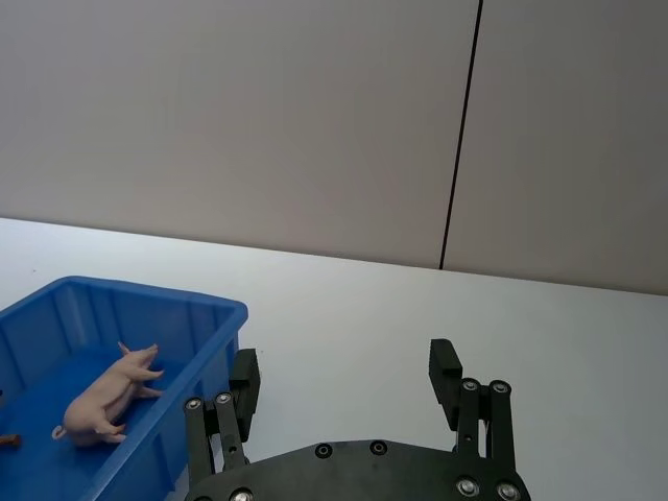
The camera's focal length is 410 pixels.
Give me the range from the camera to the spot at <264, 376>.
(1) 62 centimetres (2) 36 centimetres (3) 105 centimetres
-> 2
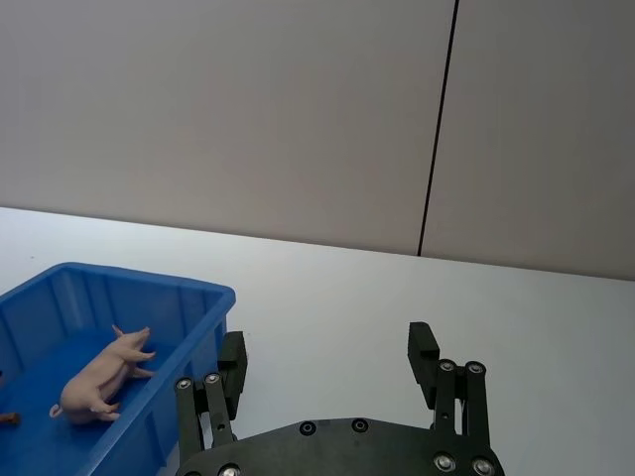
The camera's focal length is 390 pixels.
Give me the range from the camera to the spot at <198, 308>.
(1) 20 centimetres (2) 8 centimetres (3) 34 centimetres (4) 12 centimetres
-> 3
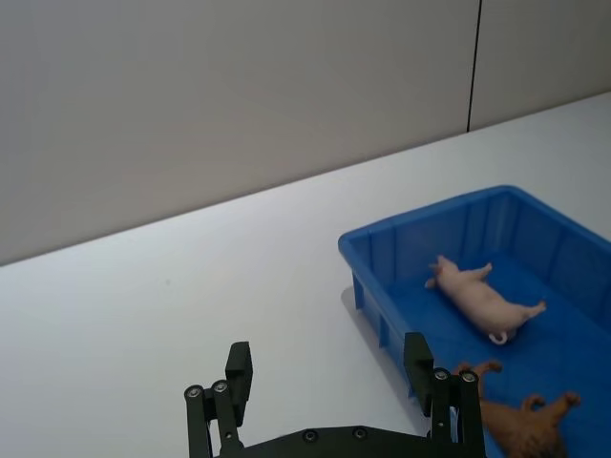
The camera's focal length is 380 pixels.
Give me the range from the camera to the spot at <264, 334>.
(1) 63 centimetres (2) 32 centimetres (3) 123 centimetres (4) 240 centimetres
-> 2
